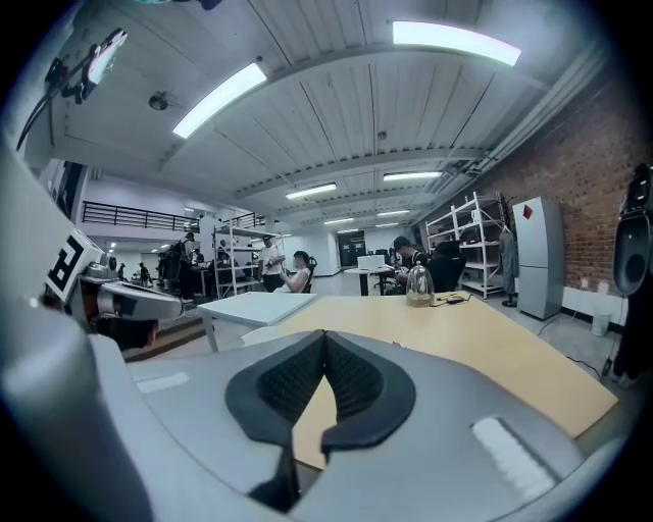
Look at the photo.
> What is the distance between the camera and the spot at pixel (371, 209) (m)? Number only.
4.897
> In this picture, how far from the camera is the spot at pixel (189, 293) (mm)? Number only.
3235
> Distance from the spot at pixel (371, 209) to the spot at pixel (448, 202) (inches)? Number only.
94.3
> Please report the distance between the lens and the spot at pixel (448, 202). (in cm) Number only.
370.7
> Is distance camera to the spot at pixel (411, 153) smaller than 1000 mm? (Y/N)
N
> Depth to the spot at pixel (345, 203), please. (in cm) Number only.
446.1
